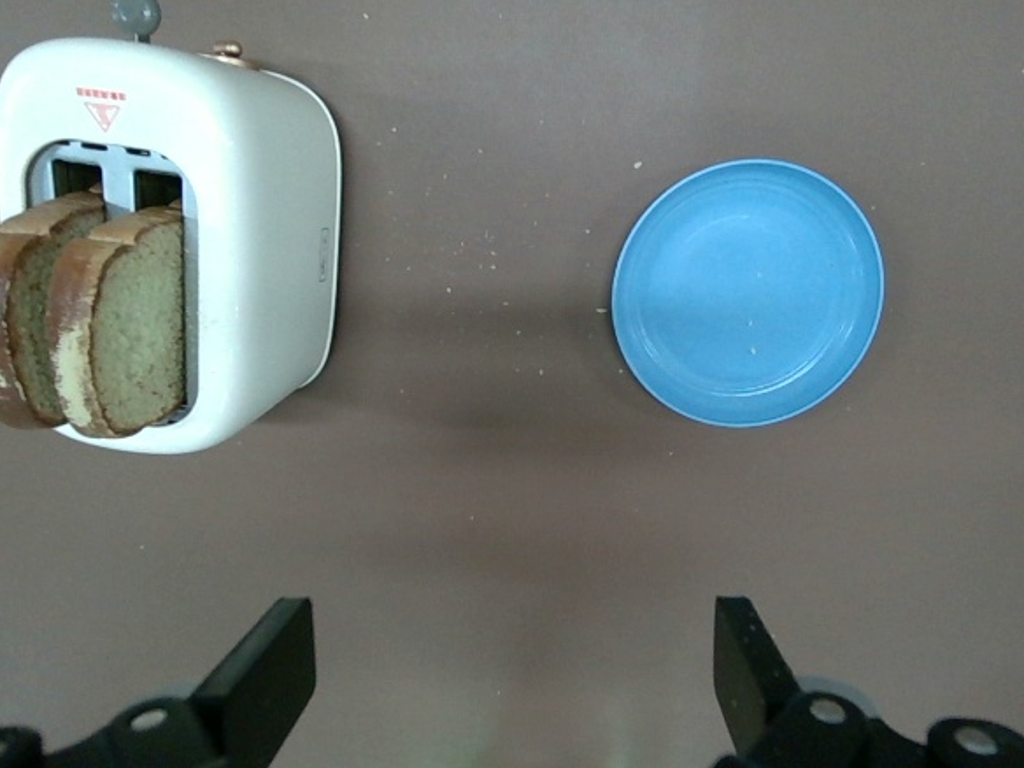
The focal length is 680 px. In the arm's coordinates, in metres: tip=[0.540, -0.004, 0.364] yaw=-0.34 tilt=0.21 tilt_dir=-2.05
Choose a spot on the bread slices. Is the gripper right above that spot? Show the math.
Bread slices: pixel (102, 330)
Spot straight below the gripper: (559, 294)
Gap right in the image ~ -0.196 m
Gap up in the image ~ 0.033 m, after correcting for the viewing angle (in raw pixels, the point is below the landing spot)
Image right, in the arm's axes = (cos(yaw), sin(yaw)) = (cos(-0.34), sin(-0.34)) = (0.943, -0.333)
Image up, in the arm's axes = (-sin(yaw), cos(yaw)) = (0.333, 0.943)
Move = gap right * image right + gap up * image up = -0.196 * (0.943, -0.333) + 0.033 * (0.333, 0.943) = (-0.174, 0.096) m
Target = tip + move = (0.540, -0.004) + (-0.174, 0.096) = (0.366, 0.092) m
Length of the move = sqrt((-0.174)**2 + 0.096**2) = 0.199 m
Lined up (within 0.02 m)? 0.199 >= 0.02, so no
